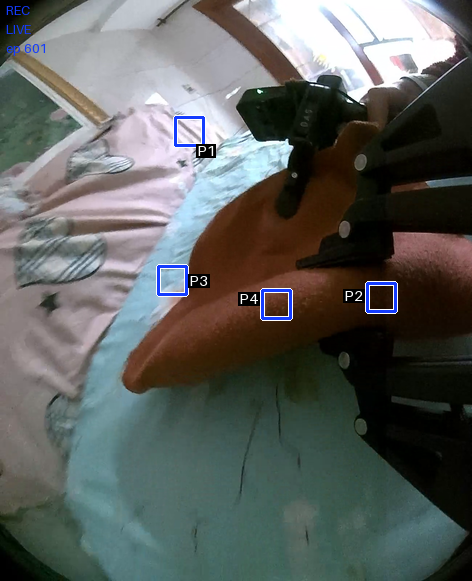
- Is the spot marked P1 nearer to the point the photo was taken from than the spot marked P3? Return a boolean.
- false
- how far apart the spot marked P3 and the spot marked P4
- ~33.0 centimetres
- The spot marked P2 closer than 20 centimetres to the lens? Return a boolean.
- true
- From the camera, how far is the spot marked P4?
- ~9.9 centimetres
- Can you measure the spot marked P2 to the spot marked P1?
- ~92.7 centimetres
